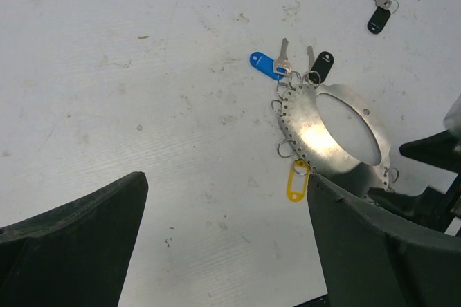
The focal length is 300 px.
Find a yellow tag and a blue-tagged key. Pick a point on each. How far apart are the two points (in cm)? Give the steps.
Yellow tag: pixel (295, 196), depth ≈ 35.5 cm
Blue-tagged key: pixel (261, 61), depth ≈ 37.3 cm
Difference in the image plane ≈ 16.9 cm
Depth difference = 37.3 − 35.5 = 1.8 cm
Straight-line distance = √(difference in the image plane² + depth difference²) = √(16.9² + 1.8²) = 17.0 cm
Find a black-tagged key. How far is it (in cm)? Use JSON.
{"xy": [381, 14], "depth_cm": 41.5}
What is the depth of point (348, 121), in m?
0.383
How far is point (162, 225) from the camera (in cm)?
32.5
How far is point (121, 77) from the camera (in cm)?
34.2
